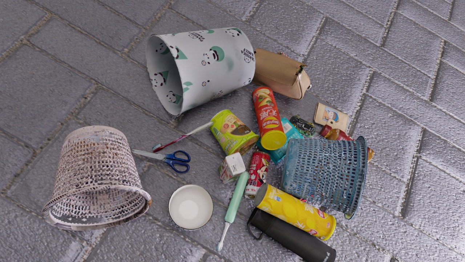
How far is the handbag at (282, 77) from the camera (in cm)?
104.2
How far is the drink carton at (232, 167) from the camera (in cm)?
90.9
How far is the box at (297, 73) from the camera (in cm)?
112.2
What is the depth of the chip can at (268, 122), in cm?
99.0
